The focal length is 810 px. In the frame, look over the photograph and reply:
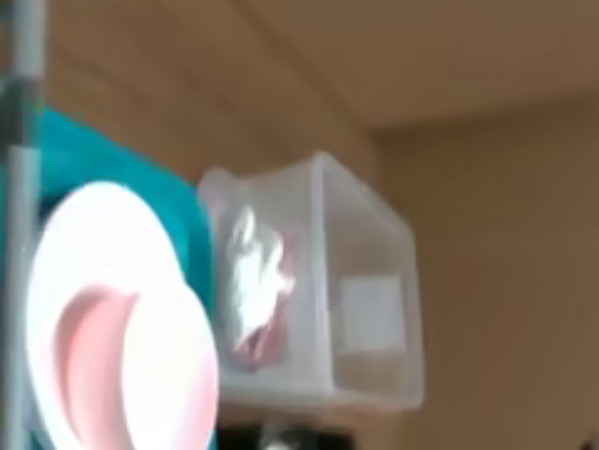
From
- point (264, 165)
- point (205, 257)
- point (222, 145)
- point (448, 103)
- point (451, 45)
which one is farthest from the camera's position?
point (448, 103)

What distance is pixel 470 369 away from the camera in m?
1.203

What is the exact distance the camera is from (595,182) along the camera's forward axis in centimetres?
119.2

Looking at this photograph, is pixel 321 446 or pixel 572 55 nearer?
pixel 321 446

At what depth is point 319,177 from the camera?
609 mm

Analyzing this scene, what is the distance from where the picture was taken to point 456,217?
1.240 metres

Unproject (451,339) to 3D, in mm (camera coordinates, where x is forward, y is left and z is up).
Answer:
(1218, -207, -164)

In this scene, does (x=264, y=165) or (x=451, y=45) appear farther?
(x=451, y=45)

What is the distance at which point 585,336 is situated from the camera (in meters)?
1.167

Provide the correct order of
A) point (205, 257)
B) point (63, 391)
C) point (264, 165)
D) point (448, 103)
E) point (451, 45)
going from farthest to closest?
point (448, 103) → point (451, 45) → point (264, 165) → point (205, 257) → point (63, 391)

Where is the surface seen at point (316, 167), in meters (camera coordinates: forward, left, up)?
(0.612, -0.010, 0.042)

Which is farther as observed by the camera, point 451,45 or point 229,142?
point 451,45

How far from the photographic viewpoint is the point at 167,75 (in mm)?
621

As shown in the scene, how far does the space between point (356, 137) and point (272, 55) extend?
30.4 centimetres

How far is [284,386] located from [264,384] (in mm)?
18

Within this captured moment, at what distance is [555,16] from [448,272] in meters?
0.424

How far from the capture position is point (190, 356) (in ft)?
1.652

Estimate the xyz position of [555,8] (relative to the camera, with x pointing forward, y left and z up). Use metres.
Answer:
(0.906, -0.255, 0.222)

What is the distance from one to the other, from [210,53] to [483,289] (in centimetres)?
65.5

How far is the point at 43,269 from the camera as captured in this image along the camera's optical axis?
0.420m

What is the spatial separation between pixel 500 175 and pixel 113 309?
0.876m

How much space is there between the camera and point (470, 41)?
96.9cm

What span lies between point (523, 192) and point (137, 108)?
2.529 ft
